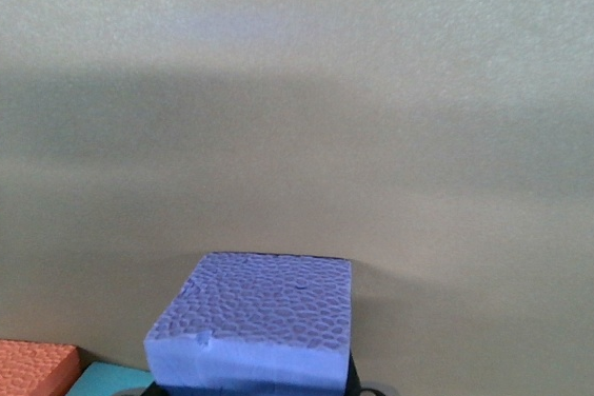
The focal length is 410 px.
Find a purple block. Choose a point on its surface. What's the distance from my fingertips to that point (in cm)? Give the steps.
Where the fingertips would meet: at (265, 358), depth ~ 16.4 cm
Purple block: at (249, 350), depth ~ 10.6 cm
Ahead = object depth - fingertip depth = 10.6 - 16.4 = -5.8 cm
Right of the fingertips ~ 0.0 cm
Down from the fingertips ~ -2.3 cm
Straight-line distance = sqrt(ahead**2 + right**2 + down**2) = sqrt((-5.8)**2 + 0.0**2 + (-2.3)**2) = 6.2 cm
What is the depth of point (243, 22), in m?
0.138
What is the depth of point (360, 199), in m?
0.154
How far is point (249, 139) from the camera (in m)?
0.151
